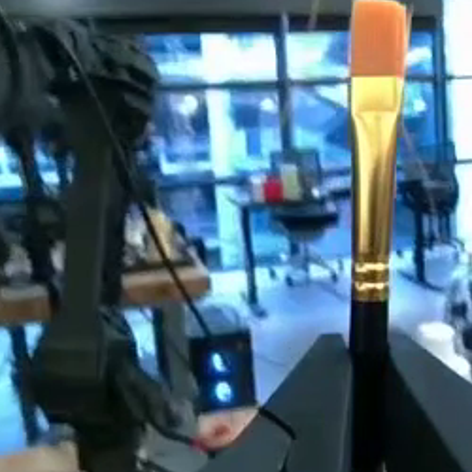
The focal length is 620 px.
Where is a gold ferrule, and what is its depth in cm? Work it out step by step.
Location: (378, 93)
Edges: (376, 78), (376, 301)
Size in pixels = 301 - 78 = 223 px
Real size ~ 3.4 cm
Distance from the camera = focal length * real size / size in pixels = 620 * 3.4 / 223 = 9.5 cm
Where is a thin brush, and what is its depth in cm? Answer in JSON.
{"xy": [378, 17], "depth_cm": 9.4}
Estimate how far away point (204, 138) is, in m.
4.481
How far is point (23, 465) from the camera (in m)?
0.606
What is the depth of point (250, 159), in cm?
457.0
